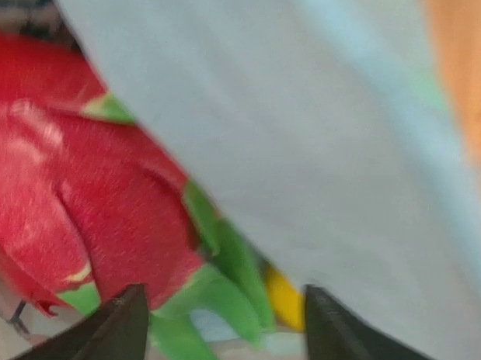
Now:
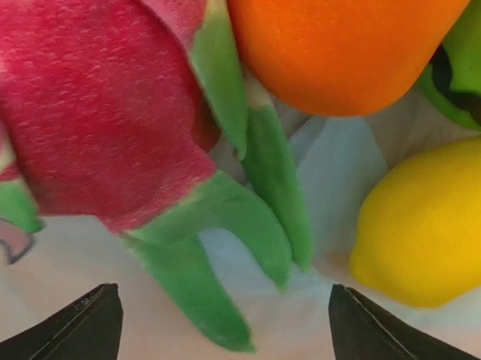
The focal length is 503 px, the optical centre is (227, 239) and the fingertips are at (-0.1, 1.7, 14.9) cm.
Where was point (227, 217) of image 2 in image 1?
[211, 296]
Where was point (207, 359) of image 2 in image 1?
out of view
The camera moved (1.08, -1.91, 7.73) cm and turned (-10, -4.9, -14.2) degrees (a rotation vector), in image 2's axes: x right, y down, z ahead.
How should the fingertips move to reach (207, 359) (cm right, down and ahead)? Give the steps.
Same point in image 1: out of view, so can't triangulate
Depth by eye ≈ 24.3 cm
Right of the camera = (x - centre x) · depth / focal length = (207 - 227) · 24.3 / 503 = -1.0 cm
Down from the camera = (y - centre y) · depth / focal length = (359 - 239) · 24.3 / 503 = 5.8 cm
From the fingertips = (right, down, depth) - fingertips = (-1.0, 5.8, 24.3) - (-0.1, 1.7, 14.9) = (-0.9, 4.1, 9.4) cm
Between the fingers? no
